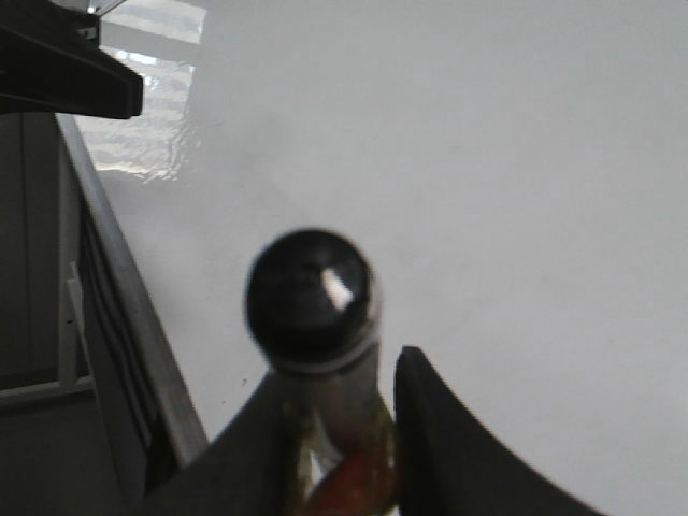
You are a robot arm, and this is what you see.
distance from camera to the spot at pixel (213,92) (millimeters): 539
distance from camera to the spot at pixel (165,135) (millimeters): 528
distance from camera to the spot at pixel (59,197) (millimeters): 971
distance from camera to the spot at pixel (200,334) (millimeters): 357
distance from camera to the spot at pixel (425,295) (millimeters): 316
distance from camera to the spot at pixel (544,102) (millimeters): 362
camera range to the spot at pixel (487,62) (millimeters): 401
straight-line distance the spot at pixel (165,135) to the spot at pixel (213,92) (millimeters): 66
